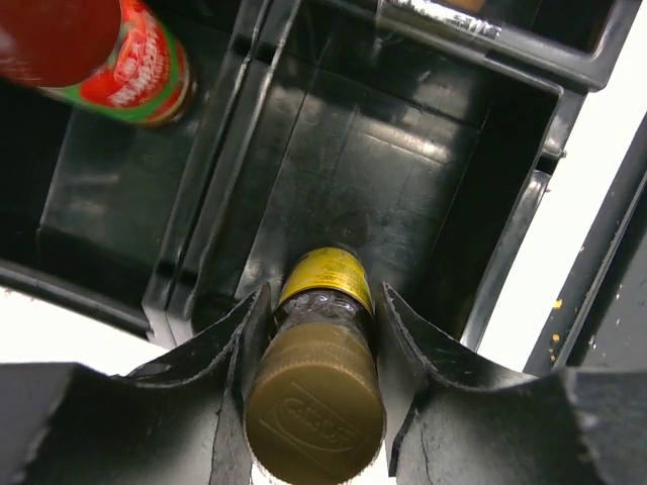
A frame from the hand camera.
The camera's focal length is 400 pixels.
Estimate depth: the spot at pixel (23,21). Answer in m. 0.110 m.
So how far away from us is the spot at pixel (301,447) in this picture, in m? 0.080 m.
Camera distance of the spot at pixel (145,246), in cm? 23.1 cm.
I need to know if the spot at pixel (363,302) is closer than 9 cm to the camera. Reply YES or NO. NO.
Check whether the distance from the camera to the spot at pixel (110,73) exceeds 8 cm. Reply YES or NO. YES.
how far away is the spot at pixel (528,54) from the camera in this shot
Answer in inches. 5.4 in.
